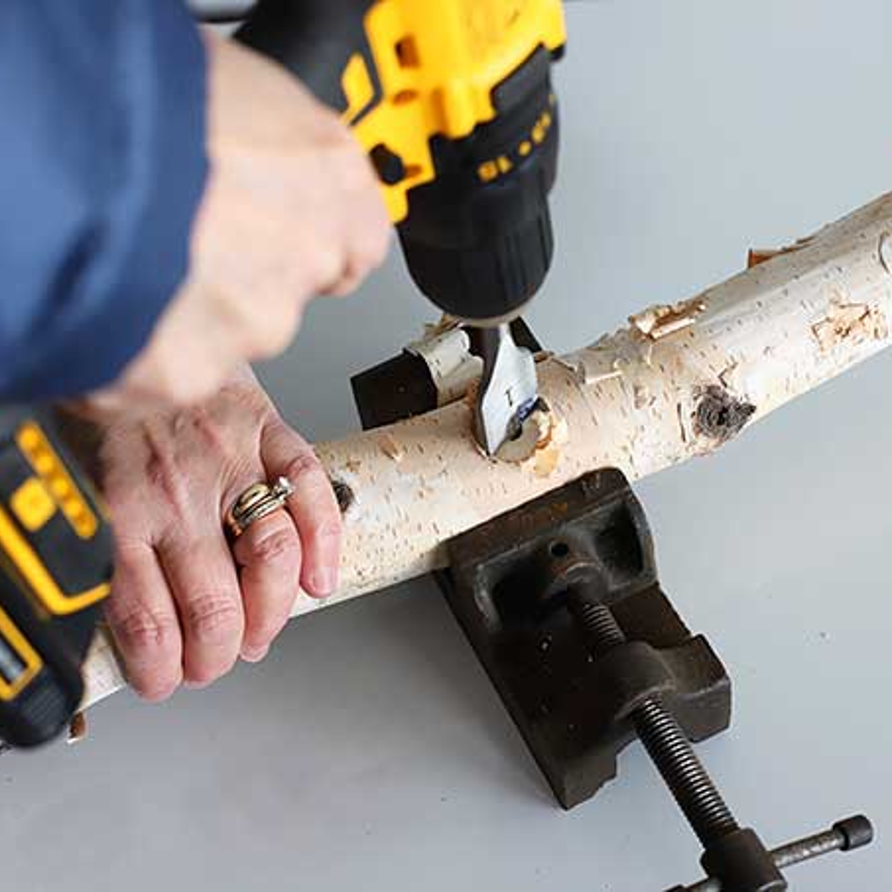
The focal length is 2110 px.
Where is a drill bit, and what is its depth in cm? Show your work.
Position in the image: (503, 388)
Edges: (495, 453), (509, 323)
Size in pixels = sqrt((509 - 495)**2 + (453 - 323)**2) = 131 px
Physical size ~ 4.3 cm
Depth = focal length * physical size / size in pixels = 2110 * 4.3 / 131 = 69.3 cm
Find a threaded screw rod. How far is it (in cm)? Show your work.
Position in the image: (662, 737)
Edges: (575, 597), (721, 835)
Size in pixels = sqrt((721 - 575)**2 + (835 - 597)**2) = 279 px
Physical size ~ 8.8 cm
Depth = focal length * physical size / size in pixels = 2110 * 8.8 / 279 = 66.6 cm
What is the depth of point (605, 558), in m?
0.722
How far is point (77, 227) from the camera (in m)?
0.463
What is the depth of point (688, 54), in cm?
93.9
